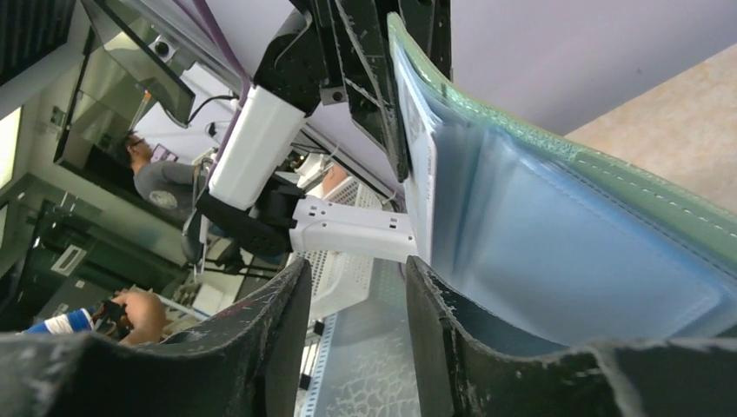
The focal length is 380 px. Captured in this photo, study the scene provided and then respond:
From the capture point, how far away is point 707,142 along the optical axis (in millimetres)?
442

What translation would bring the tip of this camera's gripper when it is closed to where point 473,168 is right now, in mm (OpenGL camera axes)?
(36, 34, 33)

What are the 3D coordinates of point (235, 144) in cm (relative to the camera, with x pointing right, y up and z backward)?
(-13.8, 6.8, -38.6)

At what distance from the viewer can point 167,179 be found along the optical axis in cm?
263.0

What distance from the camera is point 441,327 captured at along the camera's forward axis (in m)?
0.080

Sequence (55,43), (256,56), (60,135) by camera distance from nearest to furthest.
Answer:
(256,56)
(55,43)
(60,135)

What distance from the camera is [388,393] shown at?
60.4 cm

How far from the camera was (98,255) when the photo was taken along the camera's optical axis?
4.772 metres

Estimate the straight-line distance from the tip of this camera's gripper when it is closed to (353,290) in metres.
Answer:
0.635

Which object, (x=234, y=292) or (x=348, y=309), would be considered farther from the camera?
(x=234, y=292)

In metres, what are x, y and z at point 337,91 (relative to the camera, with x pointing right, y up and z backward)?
(-0.018, 0.071, -0.223)

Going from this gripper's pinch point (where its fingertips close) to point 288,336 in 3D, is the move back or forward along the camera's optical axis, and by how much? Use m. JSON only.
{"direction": "back", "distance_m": 0.054}

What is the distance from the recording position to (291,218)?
1.573 feet

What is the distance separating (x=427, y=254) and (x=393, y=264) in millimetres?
648

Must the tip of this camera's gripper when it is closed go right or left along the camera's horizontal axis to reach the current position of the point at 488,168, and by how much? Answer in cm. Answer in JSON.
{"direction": "right", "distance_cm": 4.0}

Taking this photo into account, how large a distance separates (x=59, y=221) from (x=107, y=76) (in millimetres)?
1951

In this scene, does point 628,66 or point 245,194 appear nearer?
point 245,194

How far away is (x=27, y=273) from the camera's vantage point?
173.81 inches

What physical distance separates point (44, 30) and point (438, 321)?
16.115 feet

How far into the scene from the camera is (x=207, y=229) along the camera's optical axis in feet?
1.953

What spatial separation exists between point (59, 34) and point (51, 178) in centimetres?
177.1

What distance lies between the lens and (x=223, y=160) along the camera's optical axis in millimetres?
408

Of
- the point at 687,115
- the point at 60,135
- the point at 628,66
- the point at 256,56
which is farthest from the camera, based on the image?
the point at 60,135

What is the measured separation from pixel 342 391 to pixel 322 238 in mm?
366

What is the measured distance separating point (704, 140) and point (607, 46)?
20.5 centimetres

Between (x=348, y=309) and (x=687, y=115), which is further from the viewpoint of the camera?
(x=348, y=309)

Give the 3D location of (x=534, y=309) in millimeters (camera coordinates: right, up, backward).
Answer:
(55, -33, -125)
